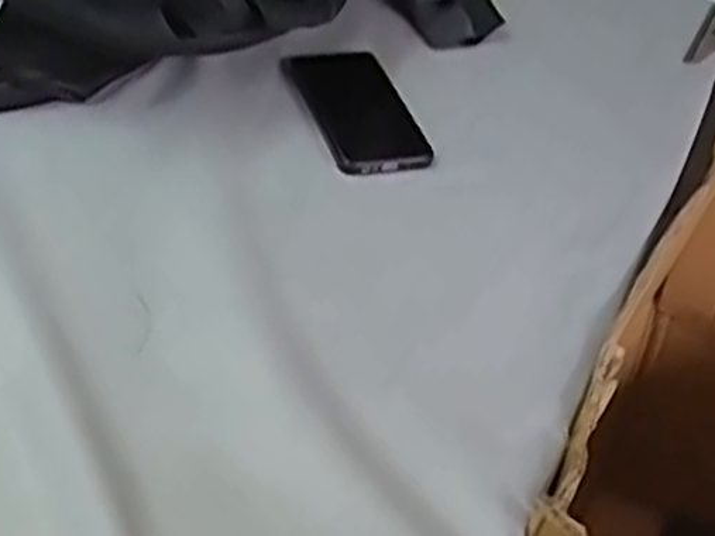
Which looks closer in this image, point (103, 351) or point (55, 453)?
point (55, 453)

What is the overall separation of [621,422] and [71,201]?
27.65 inches

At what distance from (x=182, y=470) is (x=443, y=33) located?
52.6 centimetres

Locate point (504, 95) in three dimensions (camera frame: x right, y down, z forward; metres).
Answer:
(0.167, -0.197, 1.167)

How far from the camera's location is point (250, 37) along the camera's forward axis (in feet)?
2.440

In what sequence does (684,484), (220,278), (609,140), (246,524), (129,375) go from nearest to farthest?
(246,524), (129,375), (220,278), (609,140), (684,484)

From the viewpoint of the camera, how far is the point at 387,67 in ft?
2.820

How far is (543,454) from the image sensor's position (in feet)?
1.915

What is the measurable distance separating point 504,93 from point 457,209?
45.2 centimetres

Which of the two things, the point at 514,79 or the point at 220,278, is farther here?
the point at 514,79

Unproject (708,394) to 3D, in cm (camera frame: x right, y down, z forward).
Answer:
(34.9, 12.5, 102.3)

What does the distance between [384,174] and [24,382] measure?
1.036 ft

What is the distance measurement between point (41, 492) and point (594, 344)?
0.339 metres

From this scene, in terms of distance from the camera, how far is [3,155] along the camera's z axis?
718mm

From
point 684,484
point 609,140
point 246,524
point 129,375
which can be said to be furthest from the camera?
point 684,484

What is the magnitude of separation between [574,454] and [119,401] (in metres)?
0.257

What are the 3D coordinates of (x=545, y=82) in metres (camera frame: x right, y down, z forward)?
(0.203, -0.201, 1.109)

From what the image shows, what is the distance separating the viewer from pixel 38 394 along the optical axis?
558mm

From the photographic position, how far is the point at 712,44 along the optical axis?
2.950ft

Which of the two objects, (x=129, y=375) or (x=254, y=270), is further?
(x=254, y=270)

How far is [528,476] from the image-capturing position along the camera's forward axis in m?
0.563

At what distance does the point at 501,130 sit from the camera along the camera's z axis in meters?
1.197

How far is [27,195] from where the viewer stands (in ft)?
2.252
